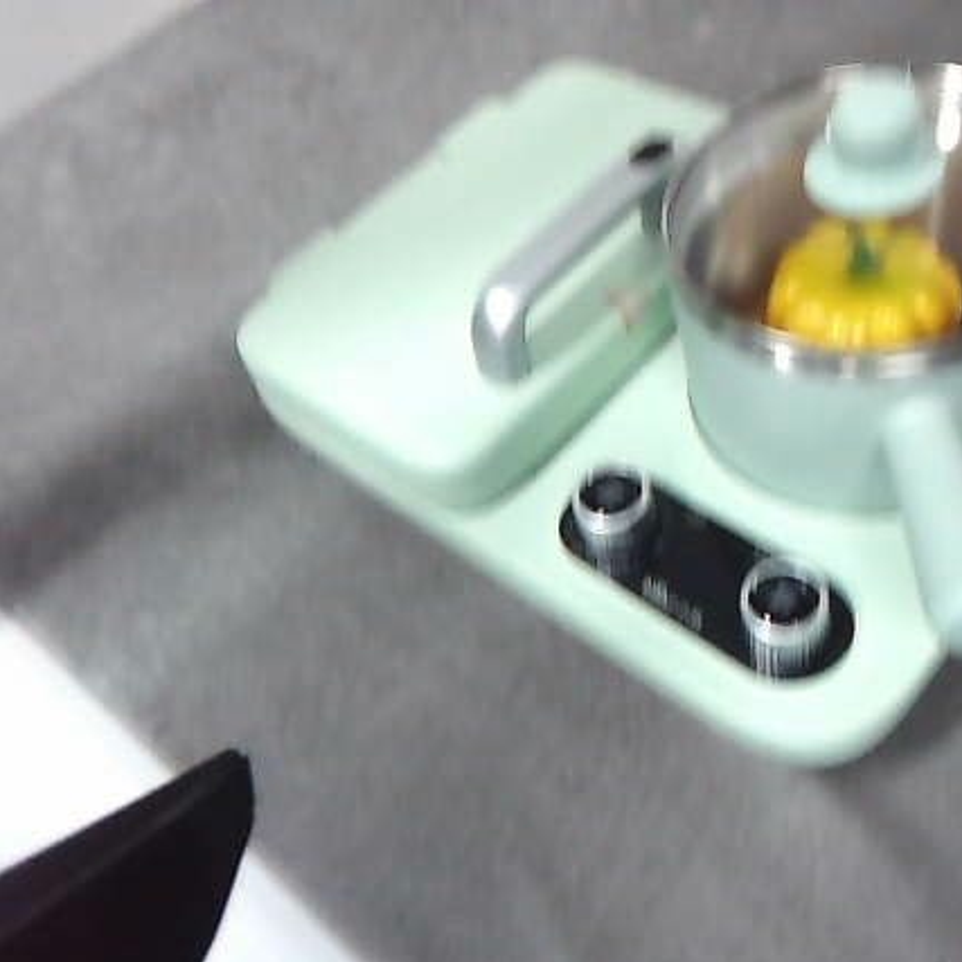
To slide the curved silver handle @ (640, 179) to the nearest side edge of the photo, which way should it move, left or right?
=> right
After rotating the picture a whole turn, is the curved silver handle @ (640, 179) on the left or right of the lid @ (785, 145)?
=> left
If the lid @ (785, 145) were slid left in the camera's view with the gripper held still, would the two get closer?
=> yes
